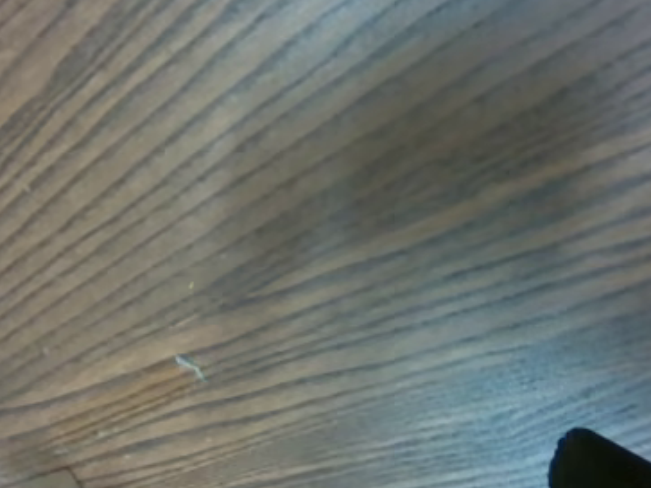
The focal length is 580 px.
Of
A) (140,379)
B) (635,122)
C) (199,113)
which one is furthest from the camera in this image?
(140,379)

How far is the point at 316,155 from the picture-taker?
7.25 inches

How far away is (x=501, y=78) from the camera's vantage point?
0.549 feet

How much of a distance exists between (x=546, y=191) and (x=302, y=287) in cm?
8.2

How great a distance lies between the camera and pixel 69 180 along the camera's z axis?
0.670ft

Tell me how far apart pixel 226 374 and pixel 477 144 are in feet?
0.40

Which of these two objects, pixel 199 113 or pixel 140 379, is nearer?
pixel 199 113

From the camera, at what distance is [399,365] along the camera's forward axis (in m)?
0.20

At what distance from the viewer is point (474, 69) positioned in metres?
0.17

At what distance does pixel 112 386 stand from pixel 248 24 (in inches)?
5.94

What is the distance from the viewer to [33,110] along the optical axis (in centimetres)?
19.8

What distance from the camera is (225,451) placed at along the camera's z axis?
23.0cm

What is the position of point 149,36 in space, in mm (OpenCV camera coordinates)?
(-56, -67, 182)

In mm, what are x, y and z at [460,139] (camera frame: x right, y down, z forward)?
(39, -31, 175)

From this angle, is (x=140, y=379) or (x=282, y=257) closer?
(x=282, y=257)

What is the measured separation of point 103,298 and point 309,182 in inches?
3.75

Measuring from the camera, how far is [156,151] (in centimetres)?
19.4

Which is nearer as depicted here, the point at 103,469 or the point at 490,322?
the point at 490,322

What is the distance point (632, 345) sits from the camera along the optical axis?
185 mm

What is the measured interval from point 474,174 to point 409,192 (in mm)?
20

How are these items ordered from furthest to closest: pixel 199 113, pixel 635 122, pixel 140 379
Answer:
pixel 140 379 → pixel 199 113 → pixel 635 122

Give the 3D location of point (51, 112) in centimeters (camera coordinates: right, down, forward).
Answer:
(-9.7, -4.7, 19.7)

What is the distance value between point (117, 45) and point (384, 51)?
0.284 ft
